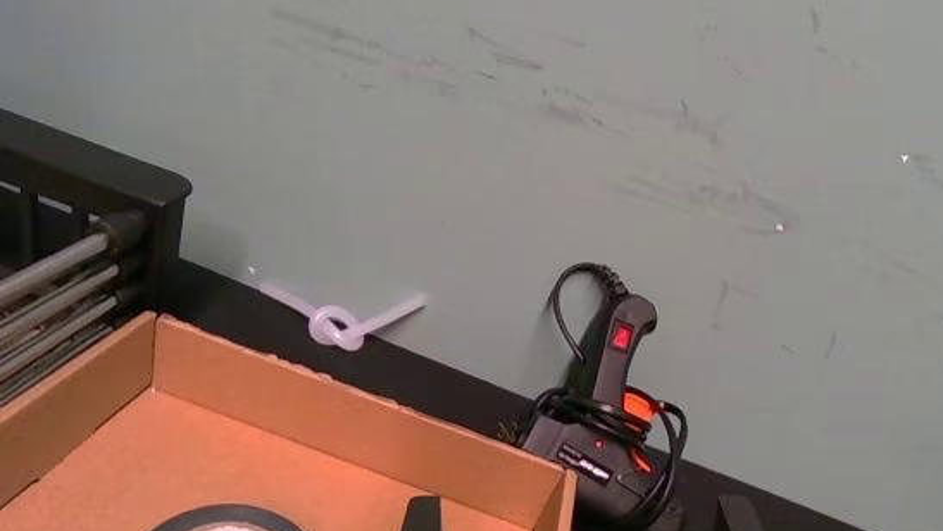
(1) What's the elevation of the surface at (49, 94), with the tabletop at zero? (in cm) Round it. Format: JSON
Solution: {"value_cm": 7}
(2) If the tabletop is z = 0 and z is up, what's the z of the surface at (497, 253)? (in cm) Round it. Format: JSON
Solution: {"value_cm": 8}
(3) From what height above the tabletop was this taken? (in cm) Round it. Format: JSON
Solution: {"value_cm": 23}
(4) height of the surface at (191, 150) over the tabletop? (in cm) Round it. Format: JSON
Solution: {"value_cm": 7}
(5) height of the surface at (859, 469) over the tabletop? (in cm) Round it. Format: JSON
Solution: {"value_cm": 4}
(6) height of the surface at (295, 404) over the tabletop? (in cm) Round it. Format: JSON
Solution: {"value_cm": 2}
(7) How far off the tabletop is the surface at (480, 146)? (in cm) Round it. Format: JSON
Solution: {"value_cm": 13}
